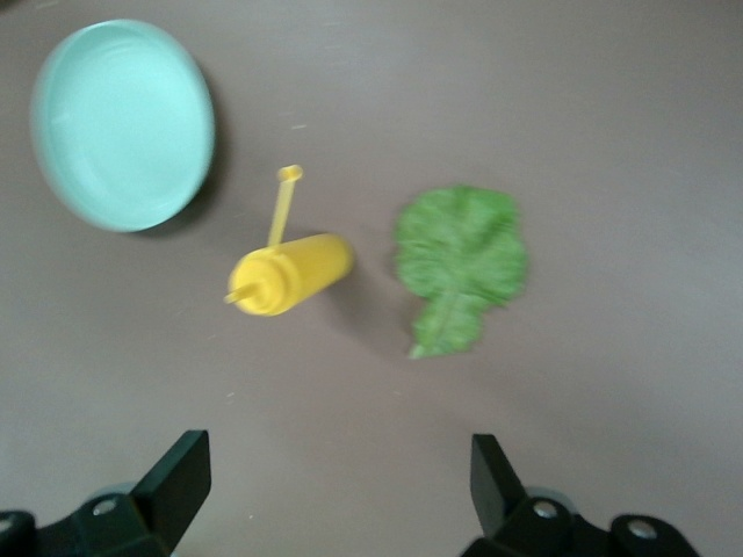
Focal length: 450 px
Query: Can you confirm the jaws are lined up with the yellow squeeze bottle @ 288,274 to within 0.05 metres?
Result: no
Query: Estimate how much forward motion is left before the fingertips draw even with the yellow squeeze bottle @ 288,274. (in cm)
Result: The yellow squeeze bottle @ 288,274: 15.2 centimetres.
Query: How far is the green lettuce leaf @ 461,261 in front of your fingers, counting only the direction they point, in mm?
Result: About 252 millimetres, forward only.
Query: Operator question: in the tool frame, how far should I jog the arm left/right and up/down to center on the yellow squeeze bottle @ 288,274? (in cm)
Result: Move the gripper 4.7 centimetres to the left and 4.7 centimetres up.
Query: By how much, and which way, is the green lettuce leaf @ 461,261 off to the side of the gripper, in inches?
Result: It's 3.6 inches to the right.
